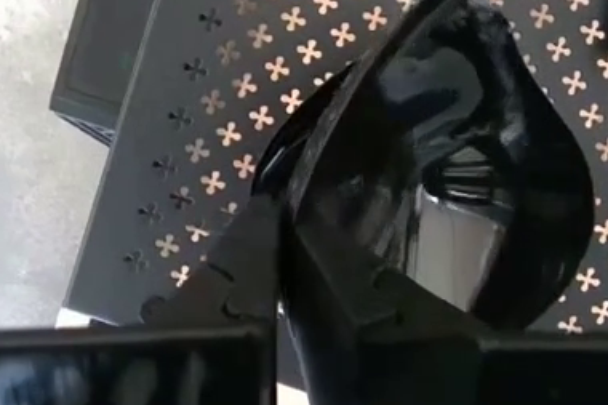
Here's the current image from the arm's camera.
how far ahead along the gripper direction is the leaf-shaped plate at (450, 143)
3.1 cm.
Need to align with the leaf-shaped plate at (450, 143): what's my horizontal and vertical correction?
Right by 4.6 cm, then up by 0.6 cm.
